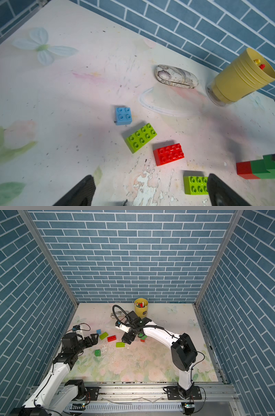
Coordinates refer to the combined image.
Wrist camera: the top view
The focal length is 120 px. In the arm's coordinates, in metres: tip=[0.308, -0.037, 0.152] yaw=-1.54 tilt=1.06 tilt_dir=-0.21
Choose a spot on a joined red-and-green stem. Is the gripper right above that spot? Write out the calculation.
Joined red-and-green stem: at (263, 168)
Where the gripper would land: (118, 180)
Error right in the picture ≈ 0.319 m
Error up in the picture ≈ 0.022 m
Picture right, in the arm's axes = (cos(yaw), sin(yaw)) = (cos(-1.54), sin(-1.54)) = (0.031, -1.000)
Picture up, in the arm's axes = (-sin(yaw), cos(yaw)) = (1.000, 0.031)
Move = error right × picture right + error up × picture up = 0.319 × (0.031, -1.000) + 0.022 × (1.000, 0.031) = (0.032, -0.318) m
New position = tip + move = (0.308, -0.037) + (0.032, -0.318) = (0.340, -0.355) m
Distance to move = √(0.032² + (-0.318)²) = 0.320 m
Lined up (within 0.02 m)? 0.320 ≥ 0.02, so no
